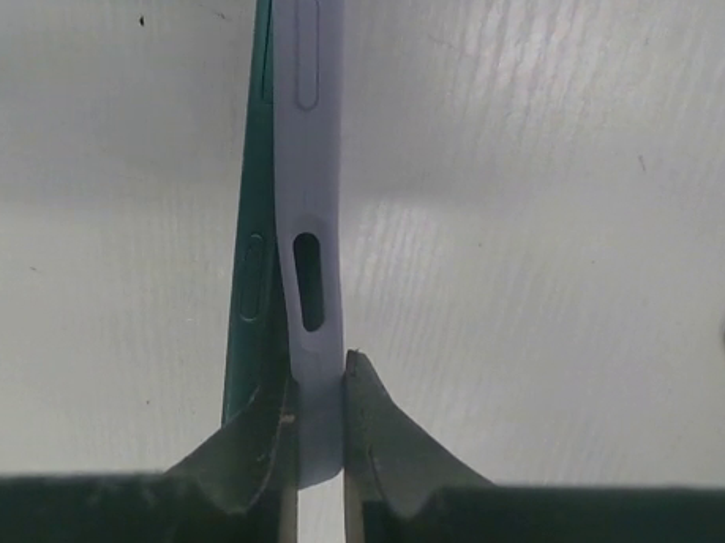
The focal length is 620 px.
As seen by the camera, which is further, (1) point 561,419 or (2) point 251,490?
(1) point 561,419

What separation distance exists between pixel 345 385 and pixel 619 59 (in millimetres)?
124

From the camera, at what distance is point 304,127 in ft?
0.35

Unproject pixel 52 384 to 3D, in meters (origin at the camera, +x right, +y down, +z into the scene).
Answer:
(-0.121, 0.044, 0.232)

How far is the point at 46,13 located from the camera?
0.567 ft

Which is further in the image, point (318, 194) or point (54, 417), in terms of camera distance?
point (54, 417)

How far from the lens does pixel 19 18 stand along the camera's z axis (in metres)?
0.17

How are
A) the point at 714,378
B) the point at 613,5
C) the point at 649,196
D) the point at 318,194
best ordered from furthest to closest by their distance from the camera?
1. the point at 714,378
2. the point at 649,196
3. the point at 613,5
4. the point at 318,194

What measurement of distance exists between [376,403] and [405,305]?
0.11 meters

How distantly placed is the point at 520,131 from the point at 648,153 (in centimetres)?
3.8

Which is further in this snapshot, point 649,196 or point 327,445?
point 649,196

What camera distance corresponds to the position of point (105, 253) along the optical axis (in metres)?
0.21

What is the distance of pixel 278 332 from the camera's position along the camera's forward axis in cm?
12.5

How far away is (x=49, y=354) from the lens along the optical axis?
22.5 centimetres

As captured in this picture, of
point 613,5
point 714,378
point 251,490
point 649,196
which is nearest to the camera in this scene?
point 251,490

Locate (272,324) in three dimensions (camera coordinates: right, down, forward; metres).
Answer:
(-0.019, 0.011, 0.126)

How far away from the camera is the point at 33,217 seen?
0.659ft

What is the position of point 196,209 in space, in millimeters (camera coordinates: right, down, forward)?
(-54, -20, 198)

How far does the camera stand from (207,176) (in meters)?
0.19

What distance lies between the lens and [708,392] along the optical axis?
0.733 feet

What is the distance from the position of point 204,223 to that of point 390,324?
0.236 ft

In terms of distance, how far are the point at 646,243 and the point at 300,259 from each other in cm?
13.2

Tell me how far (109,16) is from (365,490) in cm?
15.8
